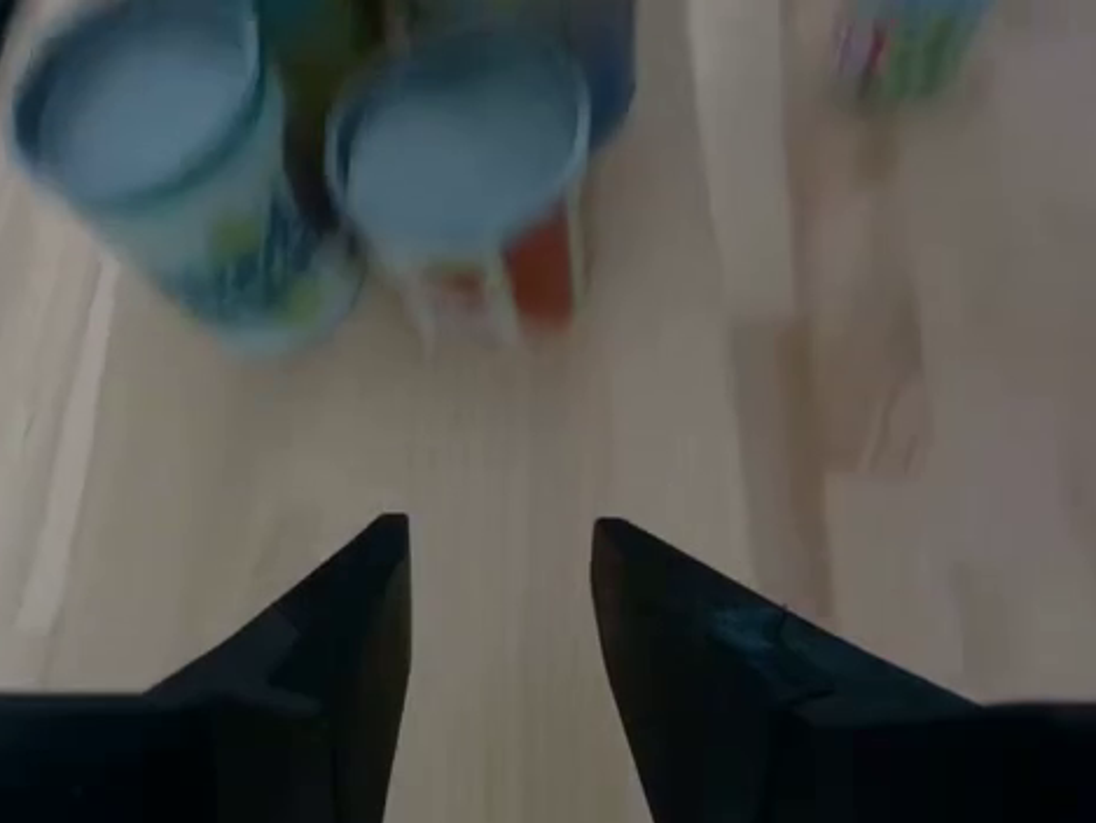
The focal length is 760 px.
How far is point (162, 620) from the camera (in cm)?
21.6
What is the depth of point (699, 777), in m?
0.075
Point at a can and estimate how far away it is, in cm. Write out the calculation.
Position in the image: (459, 132)
Edge pixels: (330, 185), (578, 185)
Span in the image = 578 - 330 = 248 px
Actual span ≈ 6.0 cm
Depth = focal length * actual span / span in the image = 760 * 6.0 / 248 = 18.4 cm
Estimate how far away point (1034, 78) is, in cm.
37.4
